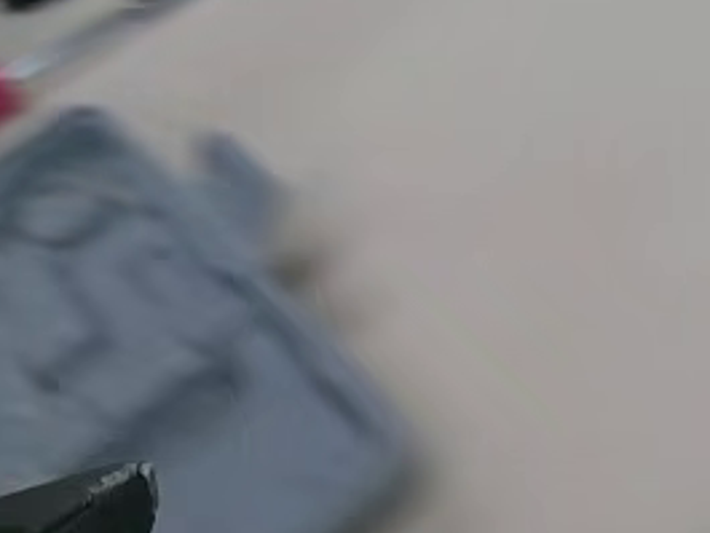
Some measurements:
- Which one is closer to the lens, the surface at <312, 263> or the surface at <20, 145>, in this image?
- the surface at <312, 263>
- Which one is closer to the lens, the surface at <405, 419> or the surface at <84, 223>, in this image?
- the surface at <405, 419>
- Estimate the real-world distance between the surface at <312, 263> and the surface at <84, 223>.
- 0.081m
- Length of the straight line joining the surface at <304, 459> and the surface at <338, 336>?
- 0.045m
